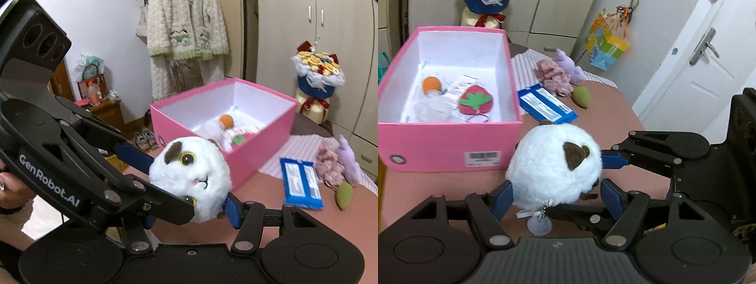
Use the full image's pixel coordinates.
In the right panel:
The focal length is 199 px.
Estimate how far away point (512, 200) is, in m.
0.134
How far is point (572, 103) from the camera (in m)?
0.469
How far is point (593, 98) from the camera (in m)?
0.516
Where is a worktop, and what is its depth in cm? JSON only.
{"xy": [607, 121], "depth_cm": 47.1}
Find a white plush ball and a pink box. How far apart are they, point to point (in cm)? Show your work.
White plush ball: pixel (554, 166), depth ≈ 13.6 cm
Pink box: pixel (448, 142), depth ≈ 21.2 cm
Difference in the image plane ≈ 12.9 cm
Depth difference = 21.2 - 13.6 = 7.6 cm
Total distance = √(difference in the image plane² + depth difference²) = √(12.9² + 7.6²) = 15.0 cm
